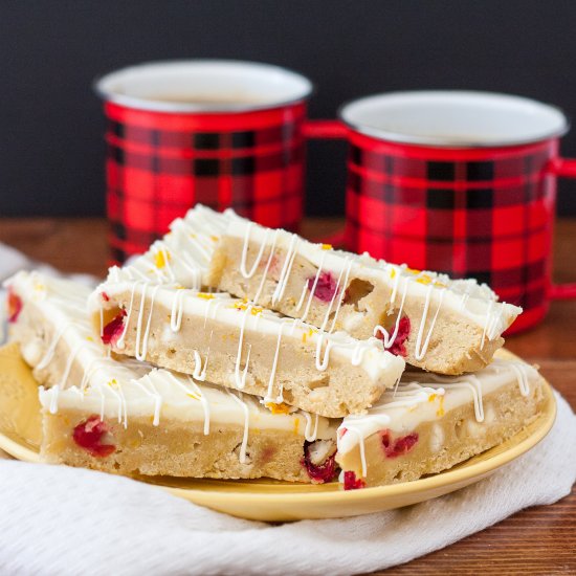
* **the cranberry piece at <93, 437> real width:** 1 cm
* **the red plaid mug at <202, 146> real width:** 8 cm
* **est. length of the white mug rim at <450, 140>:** 8 cm
